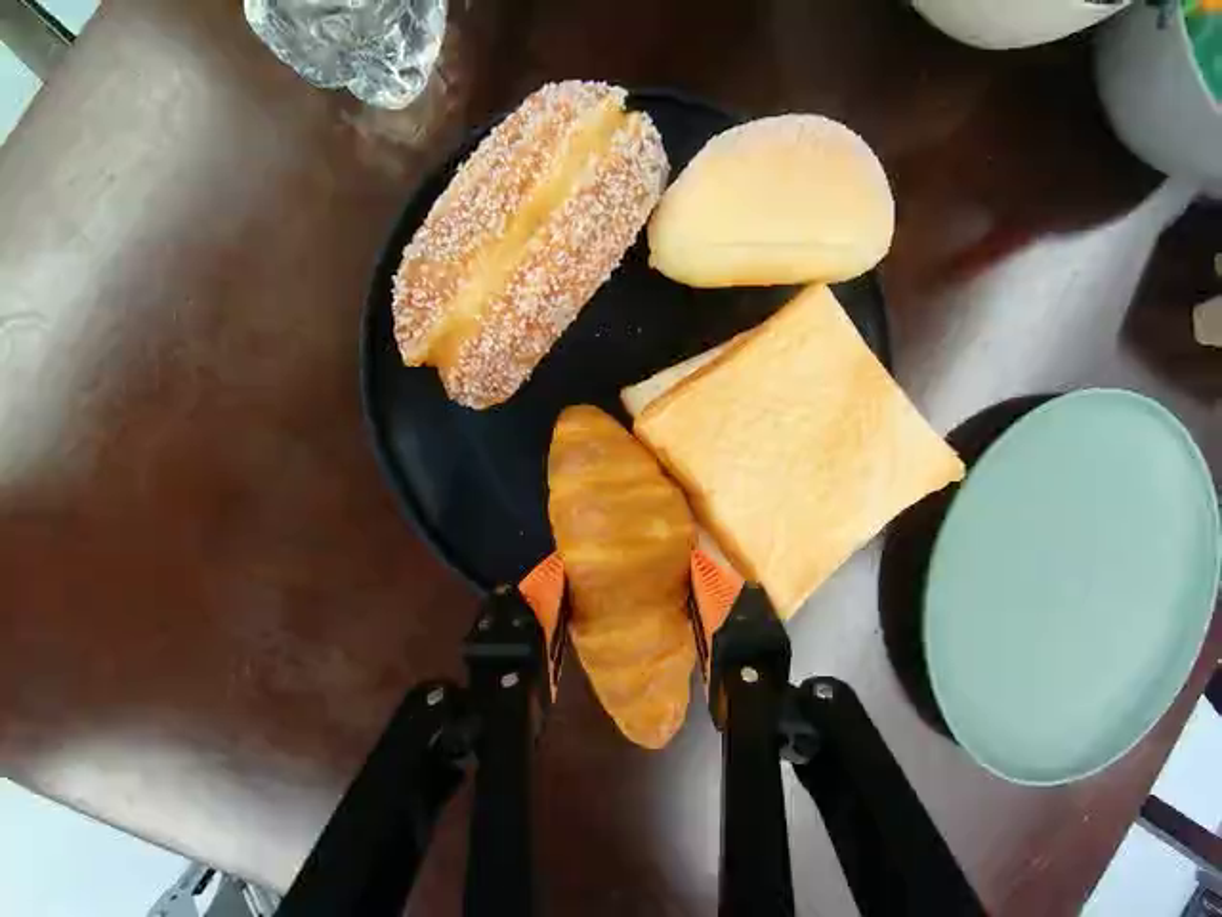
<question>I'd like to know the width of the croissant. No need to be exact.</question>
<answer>5cm.</answer>
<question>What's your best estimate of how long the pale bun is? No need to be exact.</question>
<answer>10cm.</answer>
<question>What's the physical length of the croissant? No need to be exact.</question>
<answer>14cm.</answer>
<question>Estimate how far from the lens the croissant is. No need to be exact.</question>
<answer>17cm.</answer>
